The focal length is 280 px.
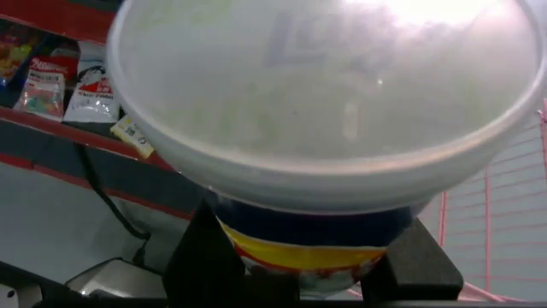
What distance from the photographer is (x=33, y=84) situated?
0.717 m

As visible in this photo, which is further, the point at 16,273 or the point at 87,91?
the point at 87,91

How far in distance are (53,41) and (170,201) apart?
0.610 m

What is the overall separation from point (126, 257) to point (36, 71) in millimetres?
690

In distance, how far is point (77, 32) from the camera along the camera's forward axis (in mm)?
329

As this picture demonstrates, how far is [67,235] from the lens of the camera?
1072mm

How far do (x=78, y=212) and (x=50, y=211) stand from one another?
4.18 inches

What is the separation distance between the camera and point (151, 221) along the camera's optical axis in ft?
3.628

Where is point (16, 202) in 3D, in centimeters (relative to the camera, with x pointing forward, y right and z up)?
(110.8, -100.6, -18.4)

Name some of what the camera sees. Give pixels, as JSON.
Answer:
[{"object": "white-lidded can", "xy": [316, 94]}]

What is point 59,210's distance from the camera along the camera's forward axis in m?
1.102

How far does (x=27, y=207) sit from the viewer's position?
110.4 cm

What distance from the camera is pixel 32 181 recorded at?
44.69 inches

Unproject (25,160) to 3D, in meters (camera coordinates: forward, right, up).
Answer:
(1.088, -0.957, -0.019)

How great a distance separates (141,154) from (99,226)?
600 millimetres

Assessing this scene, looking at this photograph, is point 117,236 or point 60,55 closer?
point 60,55

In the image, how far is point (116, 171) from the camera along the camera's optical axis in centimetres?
108.7

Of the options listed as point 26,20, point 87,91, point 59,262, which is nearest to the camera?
point 26,20
